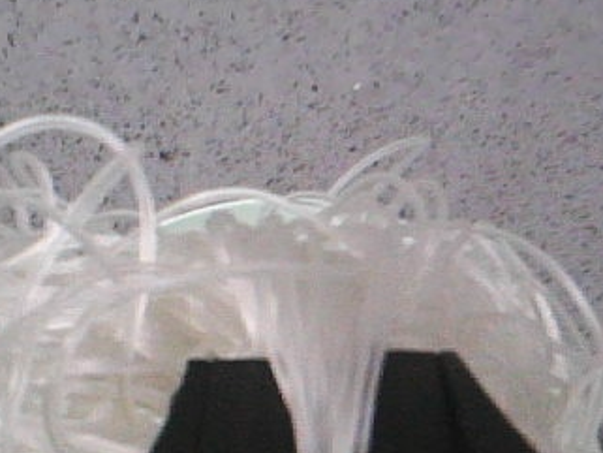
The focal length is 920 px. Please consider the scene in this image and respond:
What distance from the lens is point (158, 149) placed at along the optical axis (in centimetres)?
34.4

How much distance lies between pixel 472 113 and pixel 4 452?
24.8 cm

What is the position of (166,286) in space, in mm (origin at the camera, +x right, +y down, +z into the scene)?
(-23, 10, 155)

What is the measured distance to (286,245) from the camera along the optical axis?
15.4 centimetres

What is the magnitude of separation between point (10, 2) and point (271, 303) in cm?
28.0

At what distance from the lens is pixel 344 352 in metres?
0.124

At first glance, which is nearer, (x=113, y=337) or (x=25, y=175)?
(x=113, y=337)

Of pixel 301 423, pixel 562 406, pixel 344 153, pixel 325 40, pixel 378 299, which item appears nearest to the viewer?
pixel 301 423

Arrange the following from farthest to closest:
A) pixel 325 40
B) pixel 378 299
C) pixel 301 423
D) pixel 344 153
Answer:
pixel 325 40
pixel 344 153
pixel 378 299
pixel 301 423

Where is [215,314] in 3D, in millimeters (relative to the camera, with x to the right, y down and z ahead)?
(-14, 14, 150)

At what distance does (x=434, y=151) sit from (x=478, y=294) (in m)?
0.187

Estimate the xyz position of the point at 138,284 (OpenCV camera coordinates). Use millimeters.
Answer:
(-27, 10, 155)

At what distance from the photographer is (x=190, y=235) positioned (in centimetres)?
16.0

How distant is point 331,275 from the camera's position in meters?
0.138

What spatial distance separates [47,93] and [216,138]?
2.66 inches

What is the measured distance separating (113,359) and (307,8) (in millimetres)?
253

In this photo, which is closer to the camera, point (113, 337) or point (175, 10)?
point (113, 337)

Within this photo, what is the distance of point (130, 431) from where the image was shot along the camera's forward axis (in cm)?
15.4

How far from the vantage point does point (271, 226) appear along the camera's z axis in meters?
0.156

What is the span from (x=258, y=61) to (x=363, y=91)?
0.044 metres

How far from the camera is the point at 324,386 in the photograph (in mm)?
117

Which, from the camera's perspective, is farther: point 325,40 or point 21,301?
point 325,40

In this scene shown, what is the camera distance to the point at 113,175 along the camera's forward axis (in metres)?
0.333
